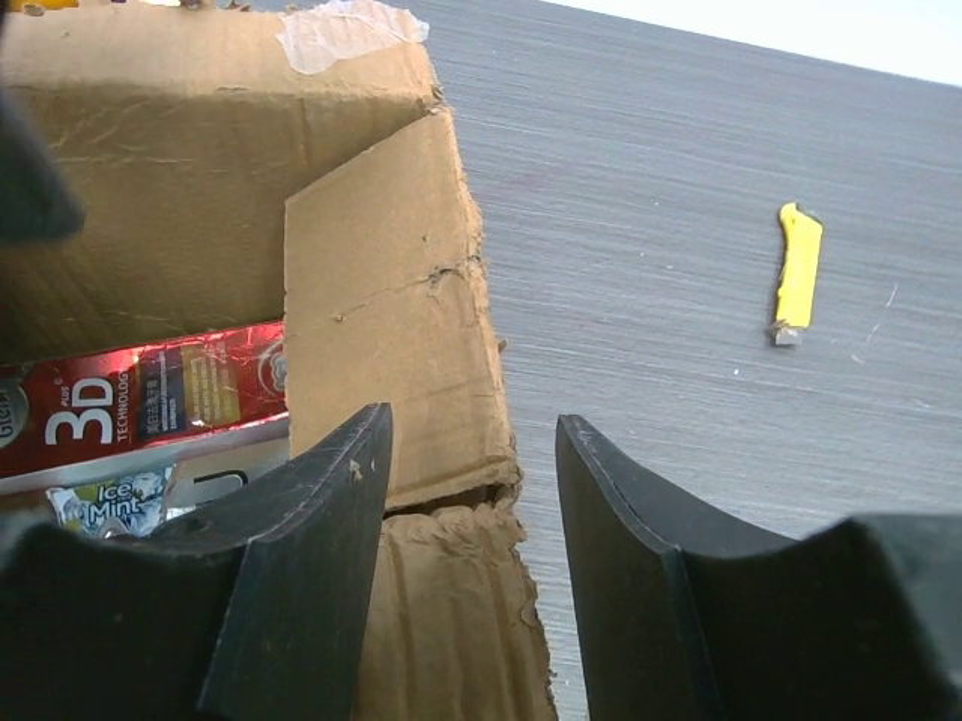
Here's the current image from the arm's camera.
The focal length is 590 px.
1. Quick one: depth of the red foil pack at (87, 413)? Reply in plain English.
25.8 cm from the camera.
2. Which direction, left or right, aligns the end effector with the red foil pack at (87, 413)? Reply in plain English.
Left, no doubt.
